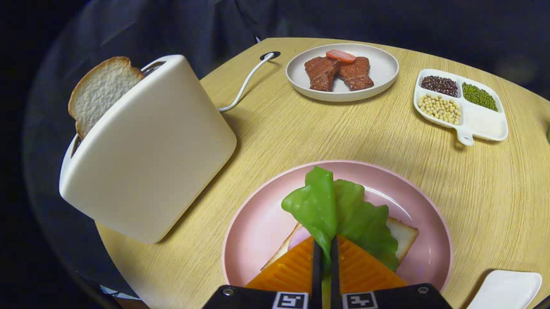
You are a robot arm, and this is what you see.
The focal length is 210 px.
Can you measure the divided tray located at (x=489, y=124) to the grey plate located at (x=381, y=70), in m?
0.221 m
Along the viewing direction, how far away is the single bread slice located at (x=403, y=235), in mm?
135 mm
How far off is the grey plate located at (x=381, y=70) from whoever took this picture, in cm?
31.5 cm
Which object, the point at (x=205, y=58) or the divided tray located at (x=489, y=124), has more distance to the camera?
the point at (x=205, y=58)
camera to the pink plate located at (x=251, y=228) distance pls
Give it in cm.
19.7 cm
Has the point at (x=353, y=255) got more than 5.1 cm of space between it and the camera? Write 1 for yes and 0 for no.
1
